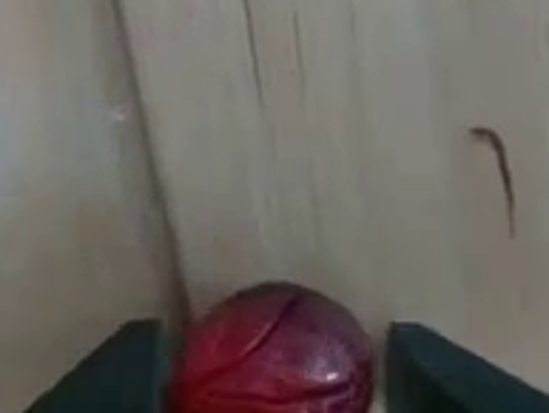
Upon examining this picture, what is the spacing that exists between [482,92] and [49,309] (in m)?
0.057

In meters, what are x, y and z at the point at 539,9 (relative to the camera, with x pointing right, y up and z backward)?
(0.031, 0.023, -0.110)

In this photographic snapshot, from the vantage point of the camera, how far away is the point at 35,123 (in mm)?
105

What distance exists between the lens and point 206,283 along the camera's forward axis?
0.359ft

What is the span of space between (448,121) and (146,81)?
0.036m

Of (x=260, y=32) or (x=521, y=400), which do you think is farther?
(x=260, y=32)

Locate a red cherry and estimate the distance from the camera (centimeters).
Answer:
[271, 388], 9.9 centimeters

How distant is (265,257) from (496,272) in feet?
0.091

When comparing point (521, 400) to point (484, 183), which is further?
point (484, 183)

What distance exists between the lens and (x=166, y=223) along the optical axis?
108mm

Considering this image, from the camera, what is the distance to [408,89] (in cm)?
10.9

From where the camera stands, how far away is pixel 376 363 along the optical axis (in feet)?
0.370

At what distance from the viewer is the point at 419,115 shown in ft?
0.360

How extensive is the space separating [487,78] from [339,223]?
24 mm

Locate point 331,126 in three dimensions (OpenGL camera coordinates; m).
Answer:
(0.006, 0.009, -0.109)

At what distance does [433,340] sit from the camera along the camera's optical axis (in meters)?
0.101

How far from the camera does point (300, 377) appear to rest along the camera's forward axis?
10.0cm
